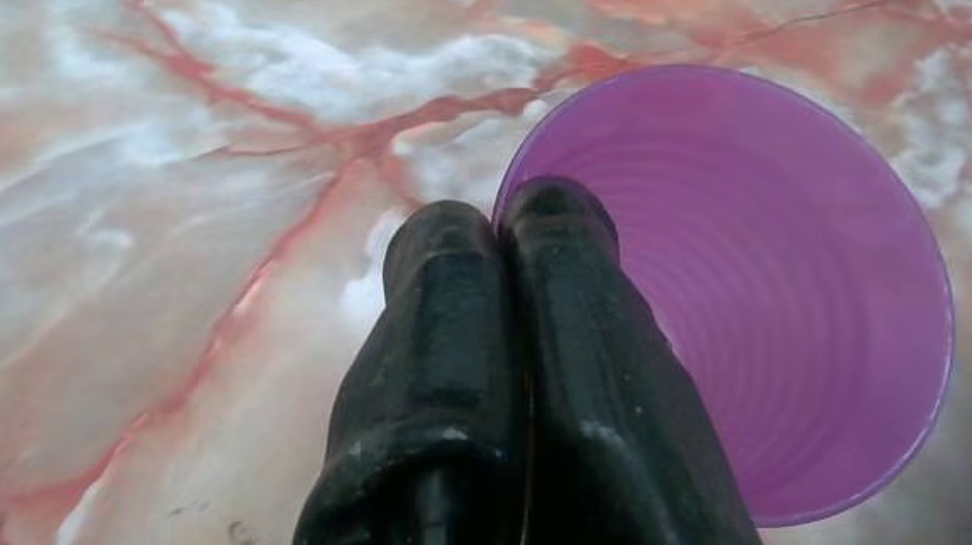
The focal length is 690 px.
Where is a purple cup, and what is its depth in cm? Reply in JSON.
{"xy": [774, 297], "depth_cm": 13.4}
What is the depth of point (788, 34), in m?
0.321
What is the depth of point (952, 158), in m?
0.276
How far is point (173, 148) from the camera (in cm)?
22.7
